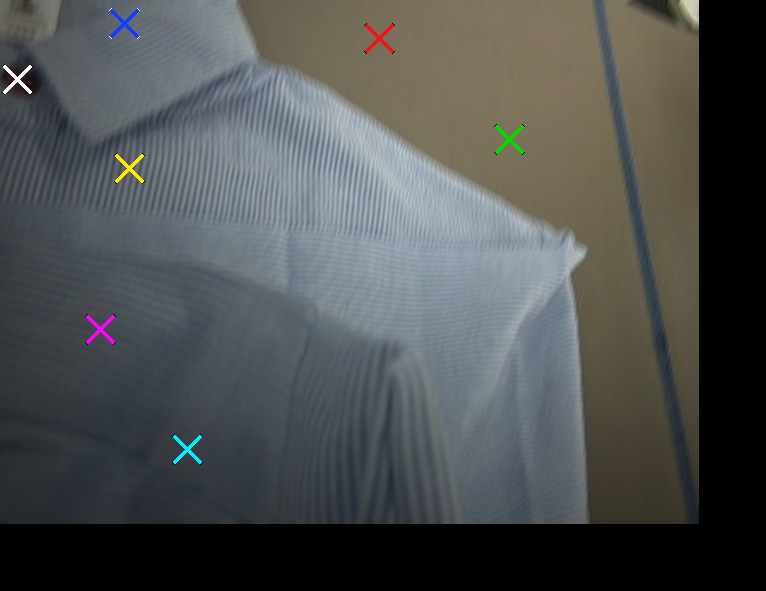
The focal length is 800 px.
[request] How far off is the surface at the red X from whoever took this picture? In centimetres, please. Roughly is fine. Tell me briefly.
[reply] 44cm or so.
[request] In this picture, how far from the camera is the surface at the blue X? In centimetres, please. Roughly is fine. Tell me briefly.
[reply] Somewhere near 34cm.
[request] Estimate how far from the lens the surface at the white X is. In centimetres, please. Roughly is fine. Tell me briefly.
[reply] About 32cm from the camera.
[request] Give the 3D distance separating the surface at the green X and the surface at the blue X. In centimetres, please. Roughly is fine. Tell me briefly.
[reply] It comes to 22cm.
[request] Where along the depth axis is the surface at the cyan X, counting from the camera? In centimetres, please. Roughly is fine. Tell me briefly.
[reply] The depth is 26cm.
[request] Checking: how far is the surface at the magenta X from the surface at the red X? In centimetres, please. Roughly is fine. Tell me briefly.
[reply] Roughly 24cm in a straight line.
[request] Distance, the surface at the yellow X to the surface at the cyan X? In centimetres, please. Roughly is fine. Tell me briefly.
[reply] Looks like 12cm.
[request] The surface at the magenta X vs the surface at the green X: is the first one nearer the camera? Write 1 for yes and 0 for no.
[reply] 1
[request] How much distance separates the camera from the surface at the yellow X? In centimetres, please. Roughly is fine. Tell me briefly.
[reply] Somewhere near 32cm.
